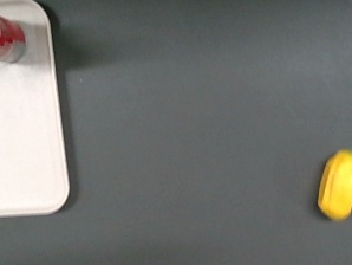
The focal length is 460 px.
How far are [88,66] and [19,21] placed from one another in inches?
4.00

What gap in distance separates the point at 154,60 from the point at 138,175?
0.475ft

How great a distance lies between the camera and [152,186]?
1.931ft

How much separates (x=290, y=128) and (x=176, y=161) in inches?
5.85

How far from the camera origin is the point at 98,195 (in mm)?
601

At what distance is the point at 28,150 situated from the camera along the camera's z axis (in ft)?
2.008

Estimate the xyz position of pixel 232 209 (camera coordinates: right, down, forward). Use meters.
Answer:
(0.072, 0.100, 0.574)

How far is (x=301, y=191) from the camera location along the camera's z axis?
22.03 inches

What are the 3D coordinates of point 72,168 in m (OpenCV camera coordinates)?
(-0.131, 0.048, 0.604)

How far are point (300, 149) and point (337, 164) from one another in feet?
0.180

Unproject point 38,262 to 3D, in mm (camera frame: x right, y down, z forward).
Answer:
(-183, 174, 618)

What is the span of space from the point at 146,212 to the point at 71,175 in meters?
0.107

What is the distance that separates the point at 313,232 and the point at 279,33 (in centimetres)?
25.2

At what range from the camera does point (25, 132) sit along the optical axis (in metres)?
0.611

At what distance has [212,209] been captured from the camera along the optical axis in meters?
0.578

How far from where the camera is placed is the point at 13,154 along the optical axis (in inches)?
24.23

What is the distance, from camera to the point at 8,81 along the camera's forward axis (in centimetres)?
61.1

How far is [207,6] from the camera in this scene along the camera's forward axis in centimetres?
56.8
